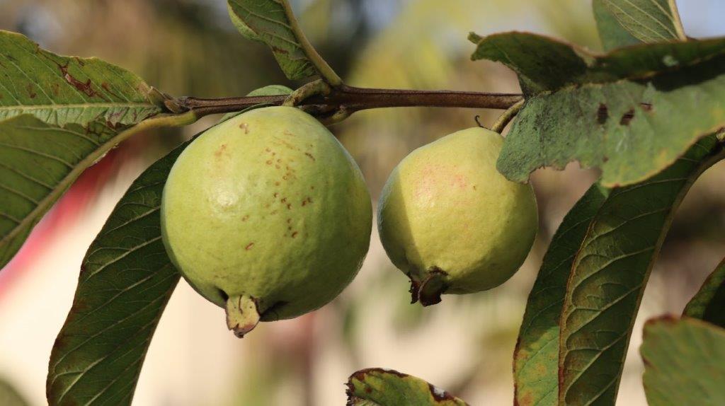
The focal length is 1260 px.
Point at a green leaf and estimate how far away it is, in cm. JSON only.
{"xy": [116, 301], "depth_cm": 39.6}
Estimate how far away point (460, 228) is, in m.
0.371
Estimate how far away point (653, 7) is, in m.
0.395
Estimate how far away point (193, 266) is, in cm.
34.8
